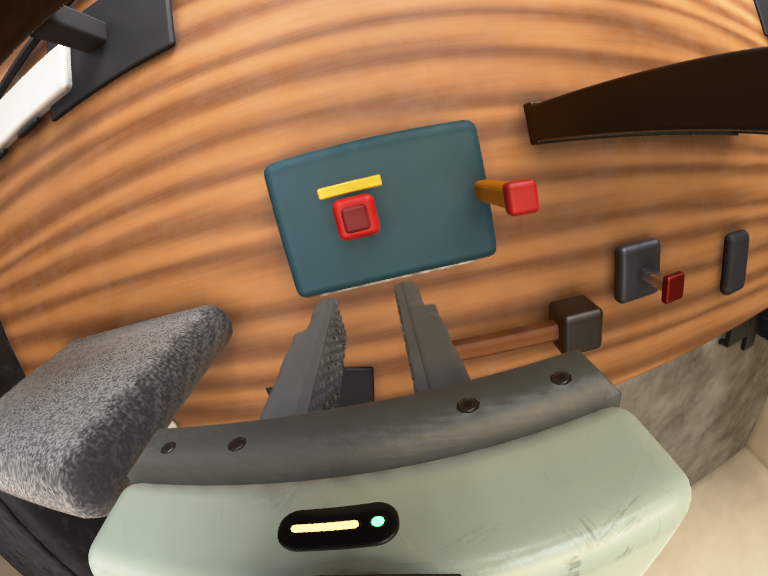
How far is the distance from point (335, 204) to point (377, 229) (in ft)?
0.164

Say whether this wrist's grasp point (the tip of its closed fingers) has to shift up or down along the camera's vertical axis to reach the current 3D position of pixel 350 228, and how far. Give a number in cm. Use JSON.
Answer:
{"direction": "up", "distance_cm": 7.1}

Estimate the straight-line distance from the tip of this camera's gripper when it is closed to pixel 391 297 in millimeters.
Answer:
309

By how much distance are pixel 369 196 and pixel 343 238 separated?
51mm

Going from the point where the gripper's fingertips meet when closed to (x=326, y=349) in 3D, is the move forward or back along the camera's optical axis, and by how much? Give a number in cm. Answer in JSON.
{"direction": "back", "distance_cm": 5.3}

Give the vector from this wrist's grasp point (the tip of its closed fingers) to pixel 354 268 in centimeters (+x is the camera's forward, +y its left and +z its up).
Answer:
(20.0, 2.5, 3.4)

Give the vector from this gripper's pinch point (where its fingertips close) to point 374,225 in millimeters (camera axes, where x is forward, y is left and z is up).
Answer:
(168, 2, 76)

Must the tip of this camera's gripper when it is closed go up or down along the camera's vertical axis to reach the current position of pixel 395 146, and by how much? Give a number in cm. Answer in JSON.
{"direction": "up", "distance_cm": 15.9}

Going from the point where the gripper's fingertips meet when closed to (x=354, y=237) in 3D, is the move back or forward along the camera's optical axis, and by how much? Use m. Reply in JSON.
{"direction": "forward", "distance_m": 0.173}

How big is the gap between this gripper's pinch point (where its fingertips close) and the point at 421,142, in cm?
23.3

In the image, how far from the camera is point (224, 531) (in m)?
0.044

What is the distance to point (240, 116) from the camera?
0.402 metres

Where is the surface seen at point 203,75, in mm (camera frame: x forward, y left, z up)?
(377, 249, 294)

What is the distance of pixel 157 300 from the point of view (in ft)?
1.575

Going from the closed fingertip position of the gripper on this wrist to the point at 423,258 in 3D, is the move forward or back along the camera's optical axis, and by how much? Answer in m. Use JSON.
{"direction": "forward", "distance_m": 0.199}

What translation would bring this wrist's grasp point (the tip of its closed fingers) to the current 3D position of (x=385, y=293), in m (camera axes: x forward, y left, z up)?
(0.306, -0.010, 0.005)

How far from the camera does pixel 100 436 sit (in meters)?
0.208

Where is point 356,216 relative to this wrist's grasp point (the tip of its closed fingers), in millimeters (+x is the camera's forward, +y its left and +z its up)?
(155, 20, 83)

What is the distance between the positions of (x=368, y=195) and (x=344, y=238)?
51 mm

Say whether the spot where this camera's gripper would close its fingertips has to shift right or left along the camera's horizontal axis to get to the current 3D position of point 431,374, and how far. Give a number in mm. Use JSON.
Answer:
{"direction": "right", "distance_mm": 21}
